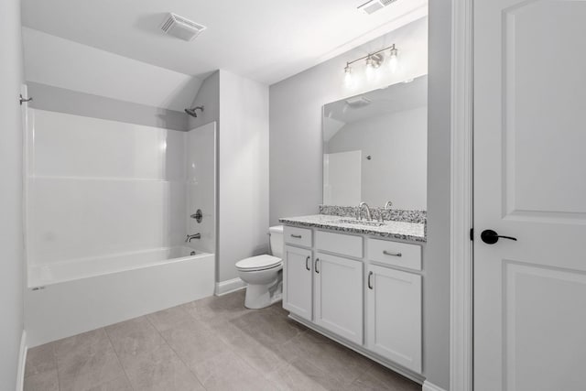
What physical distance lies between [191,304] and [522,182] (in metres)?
2.84

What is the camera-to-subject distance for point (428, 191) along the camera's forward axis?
1.43m

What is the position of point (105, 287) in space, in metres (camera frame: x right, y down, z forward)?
(-1.62, 0.80, 2.31)

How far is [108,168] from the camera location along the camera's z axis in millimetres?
3049

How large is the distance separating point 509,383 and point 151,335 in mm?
2315

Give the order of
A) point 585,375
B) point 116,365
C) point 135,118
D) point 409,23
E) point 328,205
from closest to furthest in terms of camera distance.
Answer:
point 585,375 < point 116,365 < point 409,23 < point 328,205 < point 135,118

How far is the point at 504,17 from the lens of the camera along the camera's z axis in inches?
47.3

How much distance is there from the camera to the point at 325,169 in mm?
2752

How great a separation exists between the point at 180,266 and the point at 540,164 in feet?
9.41

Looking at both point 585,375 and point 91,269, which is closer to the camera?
point 585,375

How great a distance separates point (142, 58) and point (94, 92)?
70 cm

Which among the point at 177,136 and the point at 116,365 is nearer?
the point at 116,365

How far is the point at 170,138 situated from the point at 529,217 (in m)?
3.62

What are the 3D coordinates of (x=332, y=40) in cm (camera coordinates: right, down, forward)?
(36, -140, 243)

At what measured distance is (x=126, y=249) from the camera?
3.13 m

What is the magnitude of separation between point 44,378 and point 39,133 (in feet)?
7.31

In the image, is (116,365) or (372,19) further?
(372,19)

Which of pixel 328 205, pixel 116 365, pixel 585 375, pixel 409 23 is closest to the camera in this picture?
pixel 585 375

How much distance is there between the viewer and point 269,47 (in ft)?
8.33

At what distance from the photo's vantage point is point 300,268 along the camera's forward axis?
2182 mm

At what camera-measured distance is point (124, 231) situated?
3.11 metres

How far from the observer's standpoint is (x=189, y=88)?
3295 mm

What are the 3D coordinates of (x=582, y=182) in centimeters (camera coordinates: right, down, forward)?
(112, -5, 103)
